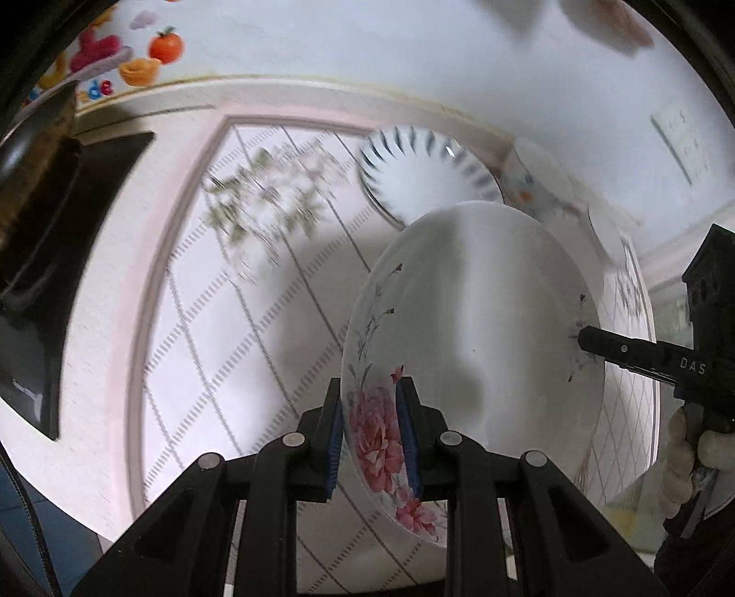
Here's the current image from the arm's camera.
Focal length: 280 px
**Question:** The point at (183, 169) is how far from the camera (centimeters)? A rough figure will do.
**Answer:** About 23 cm.

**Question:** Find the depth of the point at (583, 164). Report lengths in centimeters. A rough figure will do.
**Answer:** About 34 cm.

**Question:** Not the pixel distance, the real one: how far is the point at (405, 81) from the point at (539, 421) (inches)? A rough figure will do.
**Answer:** About 15 in.

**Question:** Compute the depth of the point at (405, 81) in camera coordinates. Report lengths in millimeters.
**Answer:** About 264 mm.

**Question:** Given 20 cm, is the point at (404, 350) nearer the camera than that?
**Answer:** Yes.

